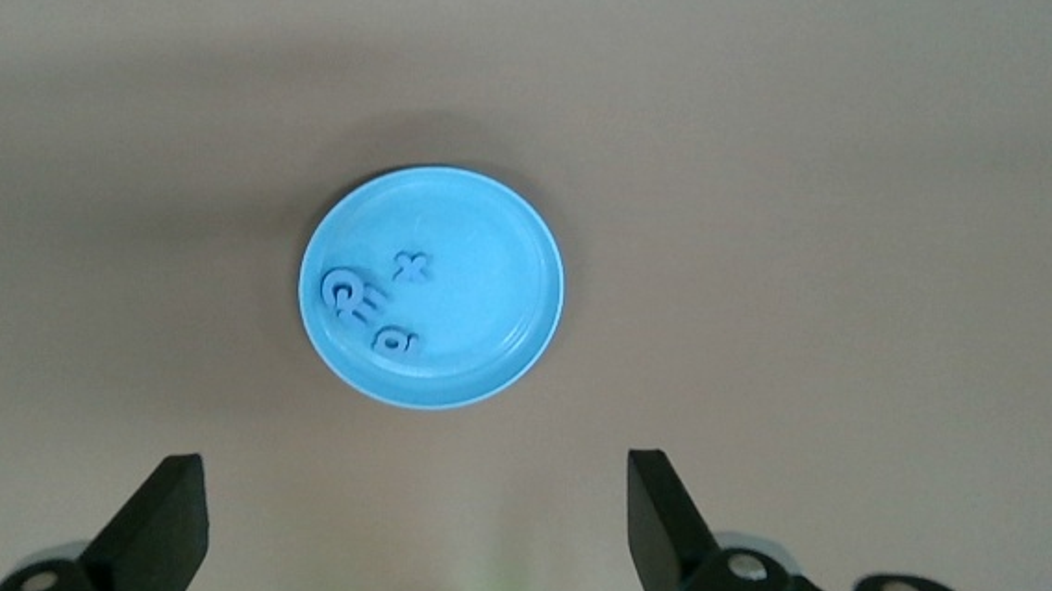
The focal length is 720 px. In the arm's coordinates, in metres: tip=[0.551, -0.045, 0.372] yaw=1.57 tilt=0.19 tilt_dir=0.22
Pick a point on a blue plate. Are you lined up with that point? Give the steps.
Blue plate: at (432, 269)
Spot straight below the gripper: (422, 135)
Error right in the image ≈ 0.005 m
Error up in the image ≈ -0.103 m
Image right, in the arm's axes = (cos(yaw), sin(yaw)) = (cos(1.57), sin(1.57)) = (0.001, 1.000)
Image up, in the arm's axes = (-sin(yaw), cos(yaw)) = (-1.000, 0.001)
Move = error right × image right + error up × image up = 0.005 × (0.001, 1.000) + (-0.103) × (-1.000, 0.001) = (0.103, 0.005) m
Target = tip + move = (0.551, -0.045) + (0.103, 0.005) = (0.654, -0.040) m
Length of the move = √(0.103² + 0.005²) = 0.103 m
Lined up (within 0.02 m)? 0.103 ≥ 0.02, so no
